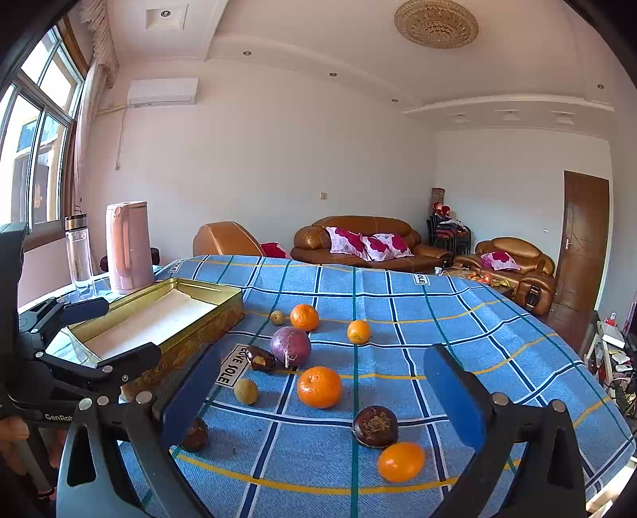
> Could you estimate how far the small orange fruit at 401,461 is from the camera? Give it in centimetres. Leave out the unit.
13.8
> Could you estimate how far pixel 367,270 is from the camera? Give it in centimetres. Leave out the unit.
54.7
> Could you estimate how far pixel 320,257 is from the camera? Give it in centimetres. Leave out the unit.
251.2
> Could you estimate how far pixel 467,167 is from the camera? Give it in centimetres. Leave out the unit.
350.4
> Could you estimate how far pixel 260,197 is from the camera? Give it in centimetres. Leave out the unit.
264.6
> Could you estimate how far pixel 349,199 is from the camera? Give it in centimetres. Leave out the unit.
326.2
